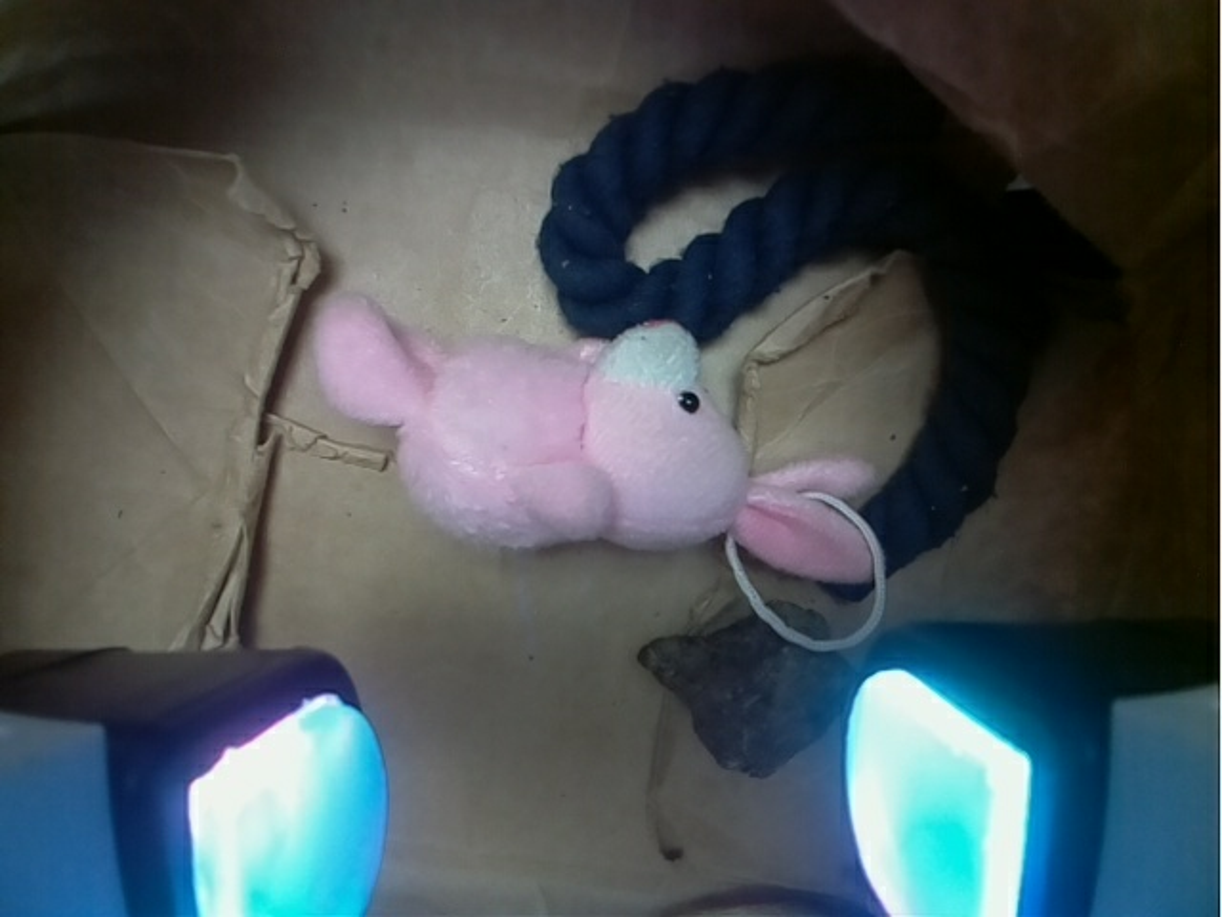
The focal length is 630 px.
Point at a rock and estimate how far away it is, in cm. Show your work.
Pixel: (747, 694)
Opposite edges: (718, 628), (809, 746)
Size in the image = √((809 - 718)² + (746 - 628)²) = 149 px
Actual size ≈ 2.8 cm
Distance = focal length × actual size / size in the image = 630 × 2.8 / 149 = 11.8 cm
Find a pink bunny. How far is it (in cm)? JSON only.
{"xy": [556, 447], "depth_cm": 10.3}
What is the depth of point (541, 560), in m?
0.14
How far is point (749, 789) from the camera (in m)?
0.14
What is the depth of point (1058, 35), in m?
0.06
